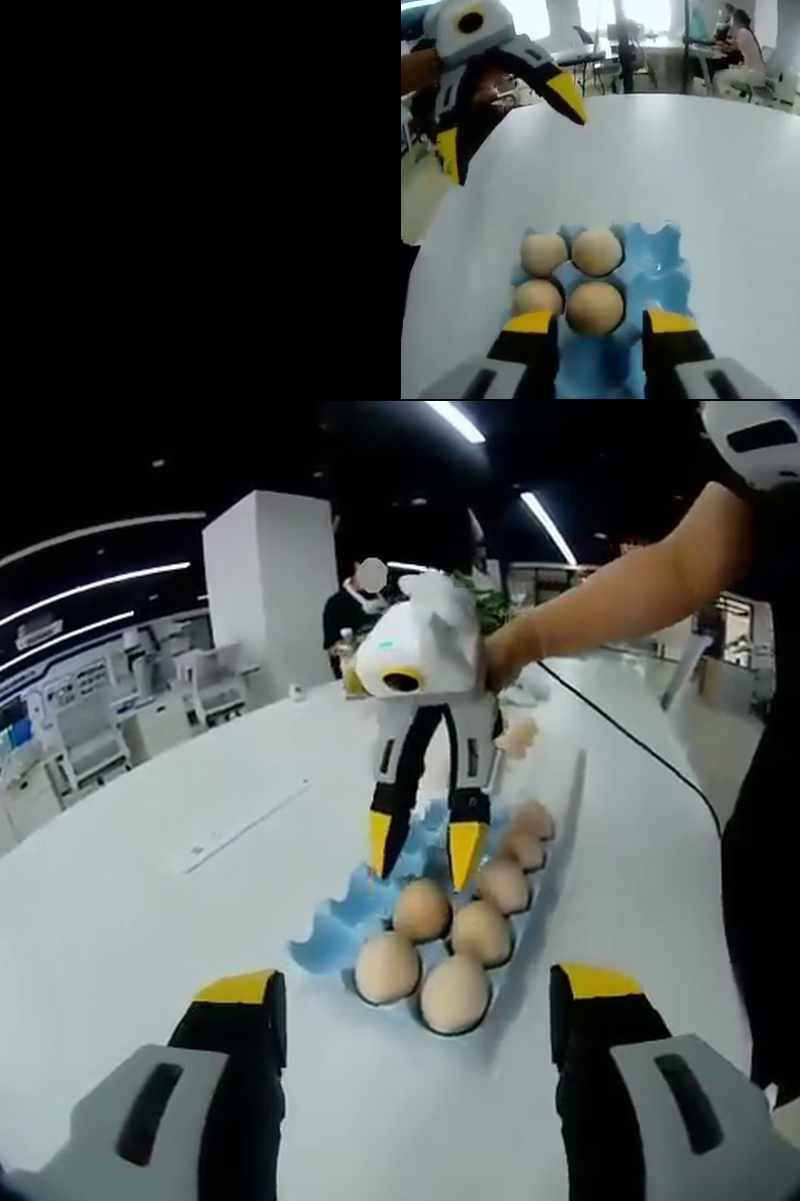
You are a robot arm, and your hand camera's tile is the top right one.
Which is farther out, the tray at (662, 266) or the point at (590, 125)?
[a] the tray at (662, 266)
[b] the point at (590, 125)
b
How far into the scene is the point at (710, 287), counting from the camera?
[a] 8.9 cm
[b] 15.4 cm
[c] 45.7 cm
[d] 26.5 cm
b
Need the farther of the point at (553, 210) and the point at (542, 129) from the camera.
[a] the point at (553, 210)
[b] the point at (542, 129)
b
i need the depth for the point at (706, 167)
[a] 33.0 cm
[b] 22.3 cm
b
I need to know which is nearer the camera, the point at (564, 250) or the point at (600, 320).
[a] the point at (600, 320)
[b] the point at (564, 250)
a
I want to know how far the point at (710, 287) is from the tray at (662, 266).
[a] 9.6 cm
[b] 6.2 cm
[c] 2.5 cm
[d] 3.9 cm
b
